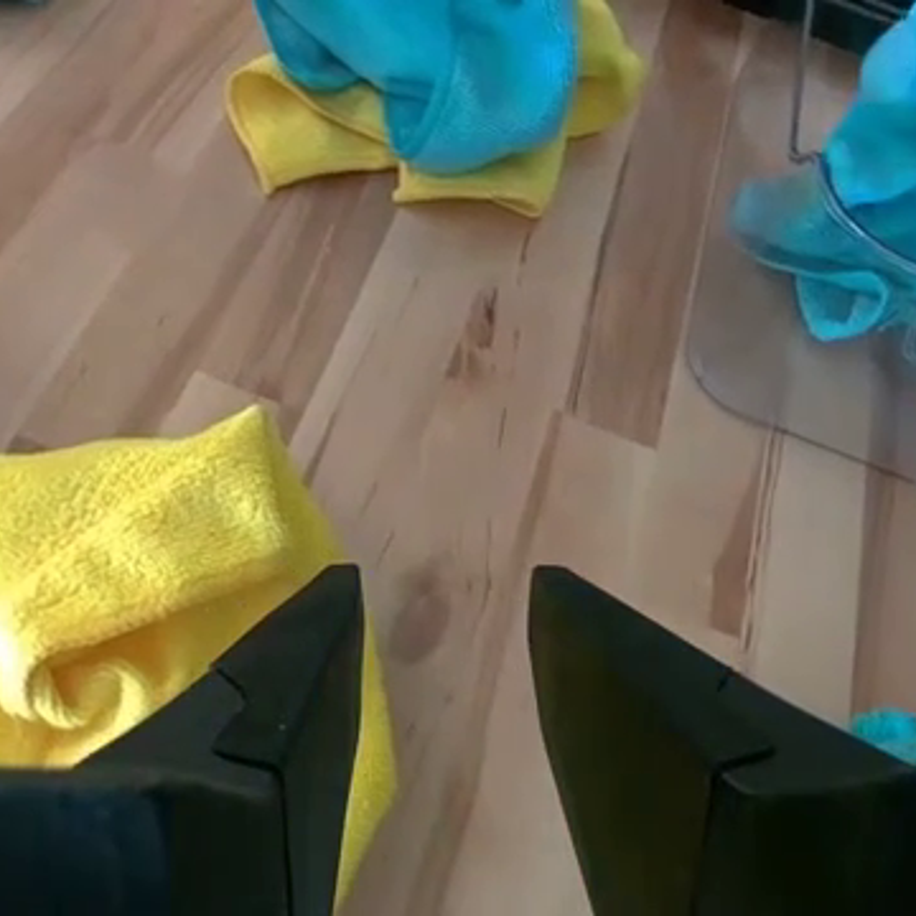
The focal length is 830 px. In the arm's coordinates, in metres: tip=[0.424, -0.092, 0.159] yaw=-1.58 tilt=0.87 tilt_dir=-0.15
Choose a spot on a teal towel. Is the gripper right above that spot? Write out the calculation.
Teal towel: pixel (466, 62)
Going straight down, the gripper lands at: (323, 787)
Gap right in the picture ≈ 0.041 m
Gap up in the picture ≈ 0.261 m
Picture right, in the arm's axes = (cos(yaw), sin(yaw)) = (cos(-1.58), sin(-1.58)) = (-0.009, -1.000)
Picture up, in the arm's axes = (-sin(yaw), cos(yaw)) = (1.000, -0.009)
Move = gap right * picture right + gap up * picture up = 0.041 * (-0.009, -1.000) + 0.261 * (1.000, -0.009) = (0.261, -0.043) m
New position = tip + move = (0.424, -0.092) + (0.261, -0.043) = (0.685, -0.135) m
Length of the move = sqrt(0.261^2 + (-0.043)^2) = 0.265 m
Lined up (within 0.02 m)? 0.265 >= 0.02, so no
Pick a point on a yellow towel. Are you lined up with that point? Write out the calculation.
Yellow towel: pixel (49, 611)
Going straight down, the gripper lands at: (323, 787)
Gap right in the picture ≈ -0.076 m
Gap up in the picture ≈ 0.032 m
Picture right, in the arm's axes = (cos(yaw), sin(yaw)) = (cos(-1.58), sin(-1.58)) = (-0.009, -1.000)
Picture up, in the arm's axes = (-sin(yaw), cos(yaw)) = (1.000, -0.009)
Move = gap right * picture right + gap up * picture up = -0.076 * (-0.009, -1.000) + 0.032 * (1.000, -0.009) = (0.033, 0.076) m
New position = tip + move = (0.424, -0.092) + (0.033, 0.076) = (0.457, -0.016) m
Length of the move = sqrt(0.033^2 + 0.076^2) = 0.083 m
Lined up (within 0.02 m)? 0.083 >= 0.02, so no
